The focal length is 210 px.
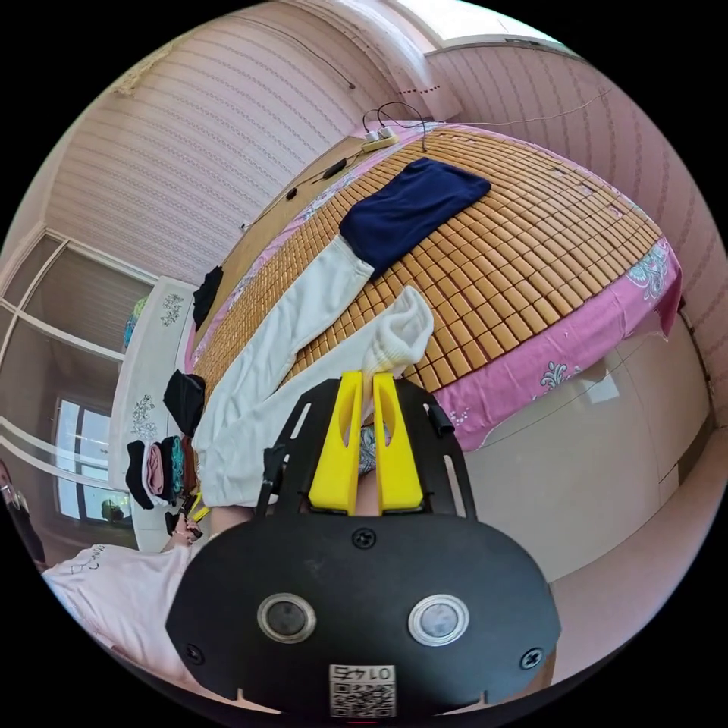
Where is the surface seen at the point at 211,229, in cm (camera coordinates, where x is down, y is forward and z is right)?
(-116.4, 123.5, -127.4)

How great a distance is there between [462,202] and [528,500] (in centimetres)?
80.7

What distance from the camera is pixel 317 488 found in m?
0.061

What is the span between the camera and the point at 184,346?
1311mm

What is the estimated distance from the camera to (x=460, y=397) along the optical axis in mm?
253

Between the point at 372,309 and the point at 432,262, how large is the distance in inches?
5.19

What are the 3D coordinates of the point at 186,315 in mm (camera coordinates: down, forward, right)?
(-483, 1410, -1545)

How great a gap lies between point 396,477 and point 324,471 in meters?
0.024

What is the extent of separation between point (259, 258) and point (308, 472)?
3.584ft

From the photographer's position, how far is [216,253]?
1.433 m

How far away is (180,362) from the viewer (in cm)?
123.6

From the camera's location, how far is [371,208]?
38.0 centimetres

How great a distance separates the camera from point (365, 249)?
15.04 inches

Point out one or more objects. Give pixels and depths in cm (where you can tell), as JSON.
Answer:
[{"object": "bamboo mat", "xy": [516, 251], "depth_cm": 24.0}, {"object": "white pants", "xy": [304, 326], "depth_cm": 43.5}, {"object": "power strip", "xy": [380, 144]}, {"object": "folded navy garment", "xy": [409, 208], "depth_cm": 33.7}]

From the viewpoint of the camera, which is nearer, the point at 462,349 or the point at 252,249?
the point at 462,349

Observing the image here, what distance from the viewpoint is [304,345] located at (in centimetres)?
42.7

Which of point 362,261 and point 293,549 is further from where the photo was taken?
point 362,261

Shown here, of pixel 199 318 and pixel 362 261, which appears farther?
pixel 199 318
